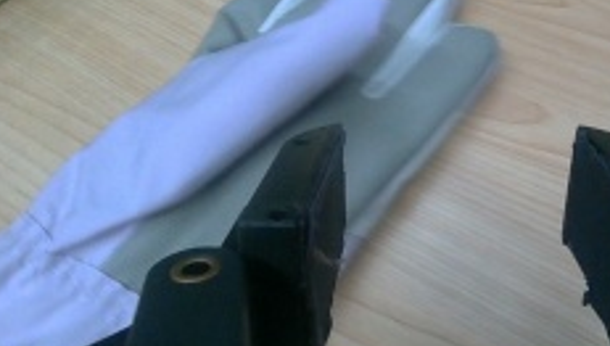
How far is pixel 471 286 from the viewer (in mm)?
188

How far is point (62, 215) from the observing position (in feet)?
0.65

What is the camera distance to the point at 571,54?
22.8cm

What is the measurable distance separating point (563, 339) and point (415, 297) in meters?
0.05

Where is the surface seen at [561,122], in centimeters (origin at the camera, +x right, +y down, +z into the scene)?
(10.0, -2.0, 21.2)

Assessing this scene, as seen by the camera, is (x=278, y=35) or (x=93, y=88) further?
(x=93, y=88)

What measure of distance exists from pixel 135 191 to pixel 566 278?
5.60 inches

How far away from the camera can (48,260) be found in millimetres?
191

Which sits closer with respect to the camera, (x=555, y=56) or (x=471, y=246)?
(x=471, y=246)

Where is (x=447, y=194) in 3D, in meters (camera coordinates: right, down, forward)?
(0.053, 0.008, 0.208)

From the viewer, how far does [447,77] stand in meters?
0.21

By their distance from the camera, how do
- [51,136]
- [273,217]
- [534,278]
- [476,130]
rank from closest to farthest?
[273,217]
[534,278]
[476,130]
[51,136]

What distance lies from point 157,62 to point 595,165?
22.9cm

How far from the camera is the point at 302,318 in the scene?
0.07 metres

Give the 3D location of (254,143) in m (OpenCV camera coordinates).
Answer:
(-0.016, -0.010, 0.196)

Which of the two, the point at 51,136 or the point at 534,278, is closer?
the point at 534,278

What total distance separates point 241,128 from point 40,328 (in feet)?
0.27

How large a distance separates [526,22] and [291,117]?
0.395 ft

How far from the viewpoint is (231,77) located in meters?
0.19

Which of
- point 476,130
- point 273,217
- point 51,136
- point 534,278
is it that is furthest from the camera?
point 51,136

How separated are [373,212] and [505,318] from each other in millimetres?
55

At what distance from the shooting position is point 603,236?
0.08 m

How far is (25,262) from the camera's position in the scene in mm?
193
